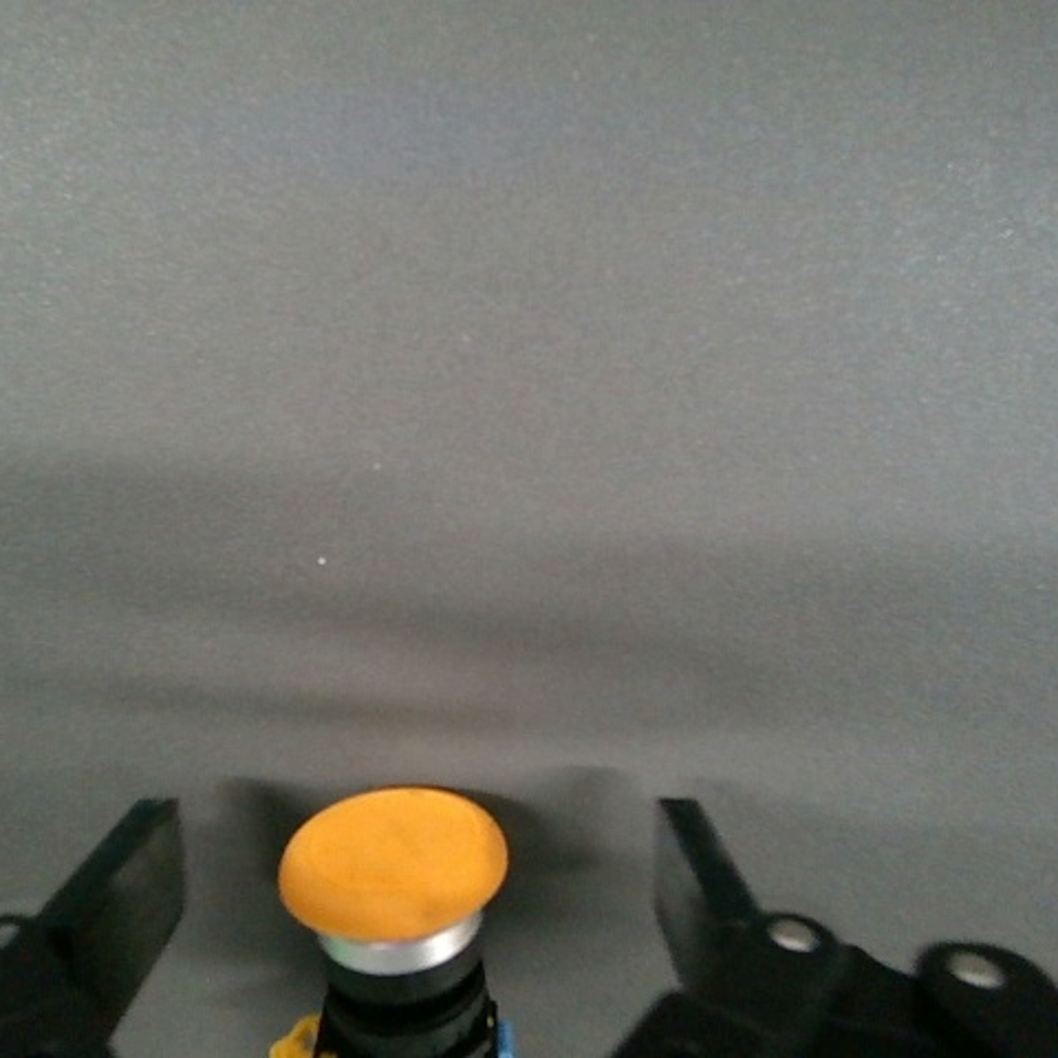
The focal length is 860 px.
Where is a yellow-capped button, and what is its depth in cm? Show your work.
Location: (395, 865)
Opposite edges: (281, 894), (503, 838)
Apparent span = sqrt((503 - 281)**2 + (894 - 838)**2) = 229 px
Physical span ~ 4.0 cm
Distance from the camera = focal length * physical span / apparent span = 860 * 4.0 / 229 = 15.0 cm
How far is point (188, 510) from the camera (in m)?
0.156
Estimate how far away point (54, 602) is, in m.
0.160
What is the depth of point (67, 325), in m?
0.151
